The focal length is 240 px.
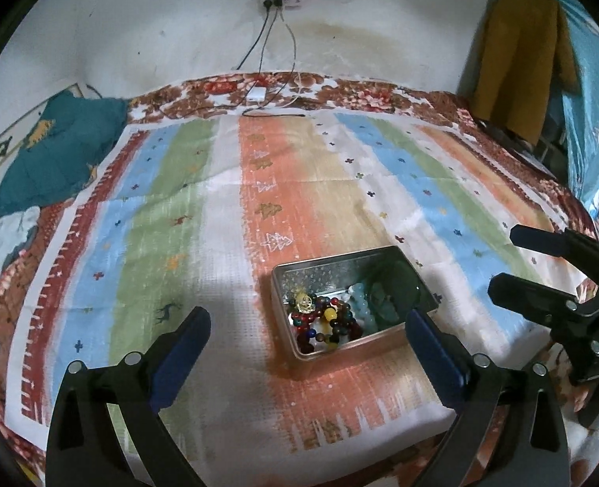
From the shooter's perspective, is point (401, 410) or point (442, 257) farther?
point (442, 257)

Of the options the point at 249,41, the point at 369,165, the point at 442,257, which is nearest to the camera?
the point at 442,257

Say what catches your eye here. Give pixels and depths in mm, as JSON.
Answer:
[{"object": "metal tin", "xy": [330, 270], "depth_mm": 248}, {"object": "pale yellow charm", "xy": [304, 303], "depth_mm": 257}, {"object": "striped blanket", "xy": [165, 227], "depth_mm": 331}]

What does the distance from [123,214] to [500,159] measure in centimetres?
128.7

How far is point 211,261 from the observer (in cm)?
29.6

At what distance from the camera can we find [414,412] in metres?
0.17

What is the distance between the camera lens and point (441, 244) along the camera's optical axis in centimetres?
34.8

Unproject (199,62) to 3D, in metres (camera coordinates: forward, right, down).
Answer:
(0.764, -0.438, -0.778)

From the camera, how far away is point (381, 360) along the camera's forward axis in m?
0.22

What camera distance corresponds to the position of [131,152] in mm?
505

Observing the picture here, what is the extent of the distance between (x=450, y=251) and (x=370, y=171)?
237 millimetres

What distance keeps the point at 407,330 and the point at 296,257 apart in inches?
8.64

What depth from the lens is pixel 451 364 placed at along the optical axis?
6.3 cm

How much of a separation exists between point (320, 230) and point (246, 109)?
601 mm

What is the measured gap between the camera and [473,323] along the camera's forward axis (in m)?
0.24

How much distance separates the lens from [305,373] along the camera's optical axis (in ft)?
0.62

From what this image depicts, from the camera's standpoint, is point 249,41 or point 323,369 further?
point 249,41

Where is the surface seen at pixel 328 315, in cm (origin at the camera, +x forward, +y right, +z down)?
(24.4, 3.1, 7.5)
